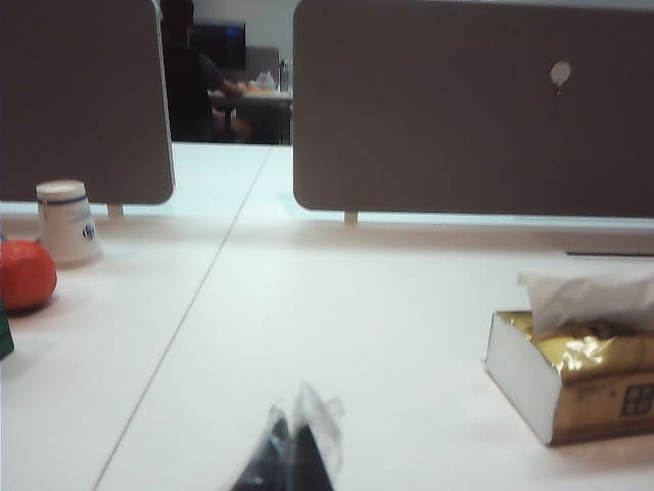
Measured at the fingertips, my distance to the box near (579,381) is 29.6 cm.
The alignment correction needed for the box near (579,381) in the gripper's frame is 17.7 cm to the right and 15.9 cm down.
